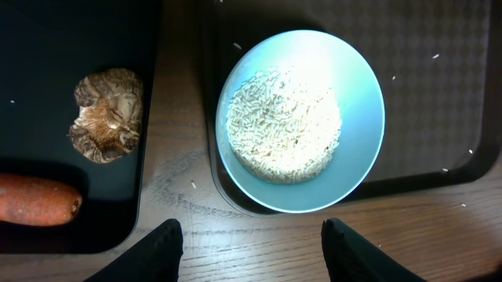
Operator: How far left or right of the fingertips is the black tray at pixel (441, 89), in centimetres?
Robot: 18.7 to the right
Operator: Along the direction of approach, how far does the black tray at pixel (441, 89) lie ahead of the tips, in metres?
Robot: 0.176
